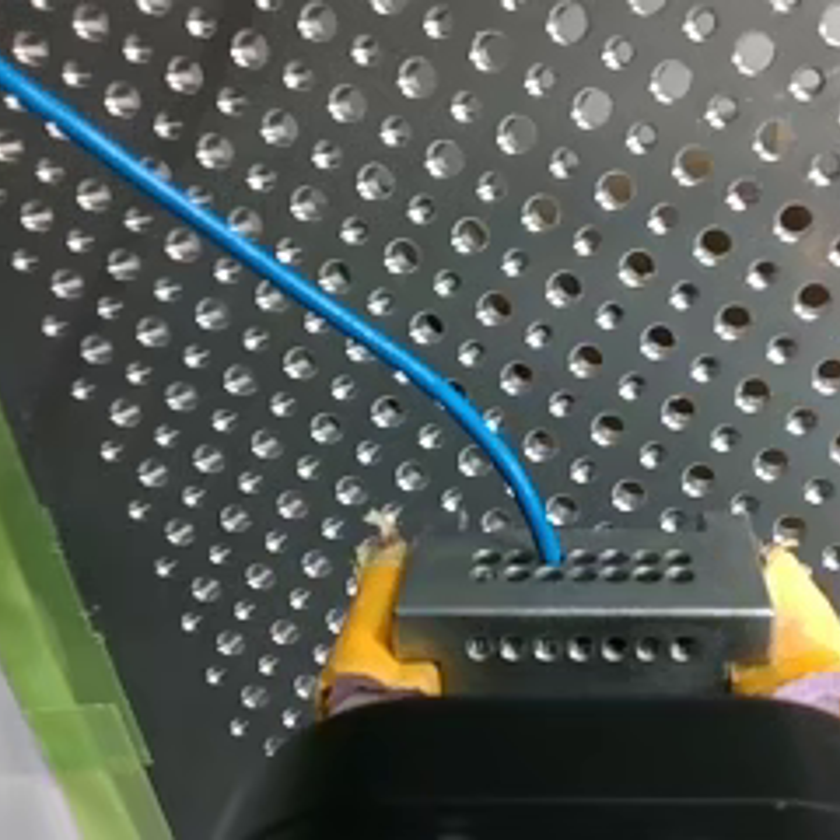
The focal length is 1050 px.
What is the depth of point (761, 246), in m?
0.261
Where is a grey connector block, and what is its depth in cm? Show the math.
Position in the image: (628, 621)
Endpoints: (398, 627), (768, 599)
Span in pixels = √((768 − 398)² + (627 − 599)²) = 371 px
Actual span ≈ 4.0 cm
Distance = focal length × actual span ÷ span in pixels = 1050 × 4.0 ÷ 371 = 11.3 cm
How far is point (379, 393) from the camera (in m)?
0.296
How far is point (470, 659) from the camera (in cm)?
11.4
